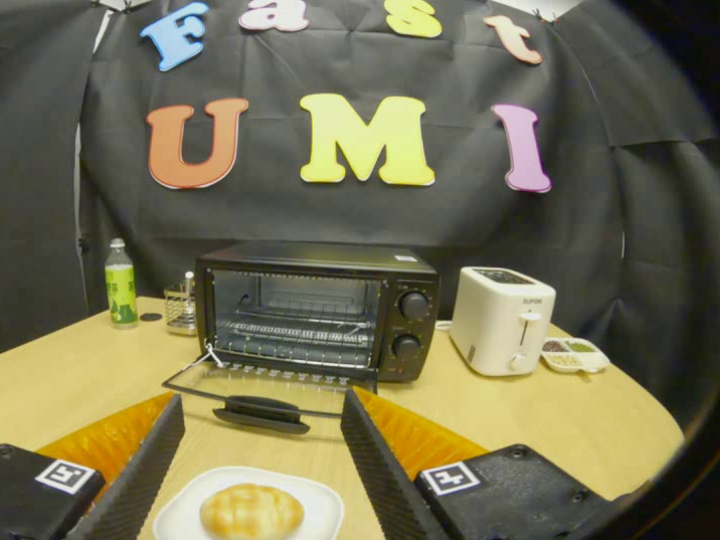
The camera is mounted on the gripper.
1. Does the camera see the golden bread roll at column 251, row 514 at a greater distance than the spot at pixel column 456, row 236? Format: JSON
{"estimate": false}
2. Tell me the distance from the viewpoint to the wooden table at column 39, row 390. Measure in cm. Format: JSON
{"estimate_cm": 25.5}
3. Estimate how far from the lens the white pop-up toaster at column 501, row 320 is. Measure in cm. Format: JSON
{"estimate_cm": 47.2}
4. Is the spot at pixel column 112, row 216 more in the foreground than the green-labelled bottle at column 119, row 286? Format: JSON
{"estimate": false}
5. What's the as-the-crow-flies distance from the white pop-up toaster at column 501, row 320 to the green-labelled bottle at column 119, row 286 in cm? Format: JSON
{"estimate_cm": 67.4}
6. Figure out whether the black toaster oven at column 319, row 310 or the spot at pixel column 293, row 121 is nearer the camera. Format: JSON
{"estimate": "black toaster oven at column 319, row 310"}
